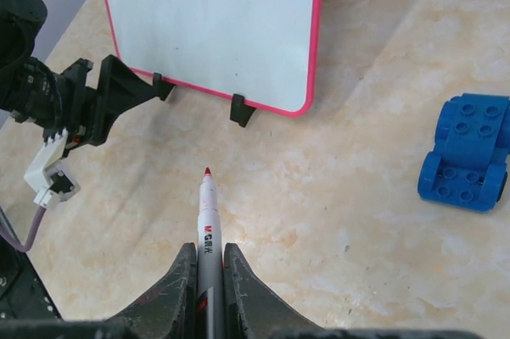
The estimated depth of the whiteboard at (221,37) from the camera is 40.3 cm.
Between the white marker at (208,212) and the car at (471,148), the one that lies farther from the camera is the car.
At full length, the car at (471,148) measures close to 9.1 cm.
